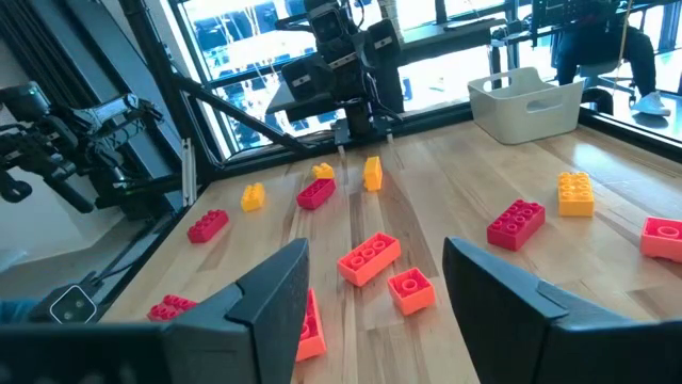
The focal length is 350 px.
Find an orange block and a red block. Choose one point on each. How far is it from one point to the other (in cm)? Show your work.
Orange block: at (370, 257), depth ≈ 36.0 cm
Red block: at (519, 222), depth ≈ 35.7 cm
Gap in the image plane ≈ 15.9 cm
Depth gap = 36.0 − 35.7 = 0.3 cm
Total distance = √(gap in the image plane² + depth gap²) = √(15.9² + 0.3²) = 15.9 cm
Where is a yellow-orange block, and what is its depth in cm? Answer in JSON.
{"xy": [577, 197], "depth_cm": 37.1}
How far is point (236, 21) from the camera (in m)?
3.357
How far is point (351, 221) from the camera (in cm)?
47.6
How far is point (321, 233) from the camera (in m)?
0.467
